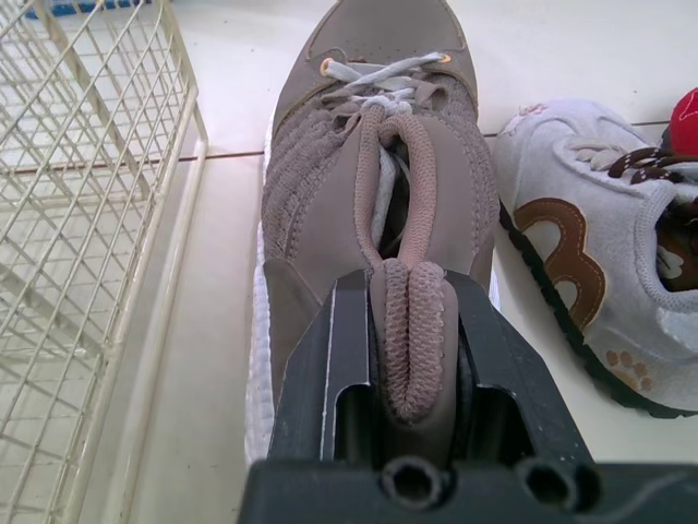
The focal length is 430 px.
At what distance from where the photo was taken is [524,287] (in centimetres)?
19.3

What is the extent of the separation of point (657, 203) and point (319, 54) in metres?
0.133

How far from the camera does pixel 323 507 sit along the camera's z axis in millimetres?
47

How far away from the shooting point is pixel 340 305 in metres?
0.072

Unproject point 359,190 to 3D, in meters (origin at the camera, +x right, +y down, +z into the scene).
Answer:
(0.002, -0.017, 0.102)

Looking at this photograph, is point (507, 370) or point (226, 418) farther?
point (226, 418)

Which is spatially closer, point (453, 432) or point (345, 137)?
point (453, 432)

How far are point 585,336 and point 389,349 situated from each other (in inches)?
5.40

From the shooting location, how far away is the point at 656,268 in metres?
0.148

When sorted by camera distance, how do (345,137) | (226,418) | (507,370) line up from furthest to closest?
(226,418), (345,137), (507,370)

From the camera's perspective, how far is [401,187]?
10.7 cm

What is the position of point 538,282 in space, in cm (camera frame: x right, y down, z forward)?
(8.6, 0.9, 19.7)

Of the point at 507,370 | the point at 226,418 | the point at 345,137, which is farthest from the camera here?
the point at 226,418

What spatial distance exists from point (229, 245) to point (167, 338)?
53mm

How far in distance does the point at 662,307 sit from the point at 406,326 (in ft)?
0.388

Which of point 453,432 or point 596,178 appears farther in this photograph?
point 596,178

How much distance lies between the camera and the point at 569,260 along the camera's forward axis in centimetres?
17.7

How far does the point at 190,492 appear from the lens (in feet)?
0.486

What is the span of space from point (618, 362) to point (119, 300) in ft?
0.681

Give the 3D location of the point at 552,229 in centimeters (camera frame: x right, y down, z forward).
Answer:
(8.8, -1.4, 18.6)

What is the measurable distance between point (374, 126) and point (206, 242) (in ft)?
0.421

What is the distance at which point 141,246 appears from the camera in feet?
0.667

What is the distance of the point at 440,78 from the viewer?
5.76 inches
